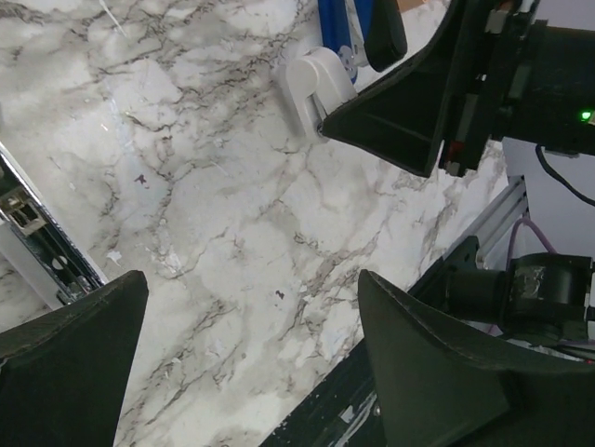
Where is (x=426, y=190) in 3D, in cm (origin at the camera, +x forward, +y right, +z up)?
(47.8, 14.8, 3.8)

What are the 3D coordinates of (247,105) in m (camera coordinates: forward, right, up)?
(0.287, -0.036, 0.084)

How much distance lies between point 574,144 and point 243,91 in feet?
0.652

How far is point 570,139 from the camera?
206mm

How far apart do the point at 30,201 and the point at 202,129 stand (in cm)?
12.1

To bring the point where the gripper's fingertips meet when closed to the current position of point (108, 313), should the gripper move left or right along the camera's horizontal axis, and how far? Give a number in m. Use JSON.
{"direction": "left", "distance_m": 0.035}

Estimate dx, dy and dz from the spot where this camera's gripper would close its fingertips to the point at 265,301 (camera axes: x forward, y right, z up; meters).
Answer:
(0.151, -0.007, -0.037)

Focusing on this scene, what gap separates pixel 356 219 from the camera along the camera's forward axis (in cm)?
38.0

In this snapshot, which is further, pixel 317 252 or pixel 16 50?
pixel 317 252

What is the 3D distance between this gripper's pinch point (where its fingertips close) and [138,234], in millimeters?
111

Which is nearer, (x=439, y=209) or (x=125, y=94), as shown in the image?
(x=125, y=94)

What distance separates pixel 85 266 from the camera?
0.595 feet

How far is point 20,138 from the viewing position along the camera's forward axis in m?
0.186

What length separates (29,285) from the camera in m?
0.187

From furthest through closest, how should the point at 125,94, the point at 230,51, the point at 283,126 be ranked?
1. the point at 283,126
2. the point at 230,51
3. the point at 125,94

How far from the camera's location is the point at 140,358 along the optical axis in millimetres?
228

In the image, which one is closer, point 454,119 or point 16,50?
point 16,50

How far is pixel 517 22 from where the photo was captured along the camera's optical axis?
0.592ft

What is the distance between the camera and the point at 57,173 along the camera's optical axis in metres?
0.197

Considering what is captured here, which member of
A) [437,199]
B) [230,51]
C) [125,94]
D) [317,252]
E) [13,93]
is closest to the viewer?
[13,93]

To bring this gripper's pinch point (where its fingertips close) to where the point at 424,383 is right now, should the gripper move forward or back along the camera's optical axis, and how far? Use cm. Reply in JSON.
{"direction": "back", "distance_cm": 5.8}

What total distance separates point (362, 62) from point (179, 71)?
0.529 feet

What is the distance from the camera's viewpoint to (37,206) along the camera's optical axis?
166 mm

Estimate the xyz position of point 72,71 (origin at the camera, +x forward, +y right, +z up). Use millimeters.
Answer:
(203, -117, 80)

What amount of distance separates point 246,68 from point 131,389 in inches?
8.80

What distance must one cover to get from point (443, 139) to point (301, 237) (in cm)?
13.6

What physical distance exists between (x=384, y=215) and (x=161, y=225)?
0.245 metres
